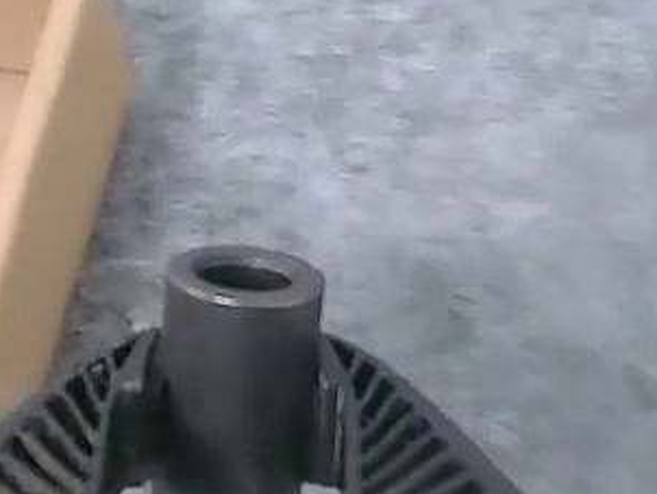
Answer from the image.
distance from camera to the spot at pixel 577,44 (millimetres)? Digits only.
243
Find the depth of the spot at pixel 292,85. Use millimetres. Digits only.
239
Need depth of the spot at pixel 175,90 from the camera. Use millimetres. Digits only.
238
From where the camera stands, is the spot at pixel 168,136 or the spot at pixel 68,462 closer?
spot at pixel 68,462
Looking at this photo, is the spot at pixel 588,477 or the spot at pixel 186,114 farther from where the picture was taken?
spot at pixel 186,114
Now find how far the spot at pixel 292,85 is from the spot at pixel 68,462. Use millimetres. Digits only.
151
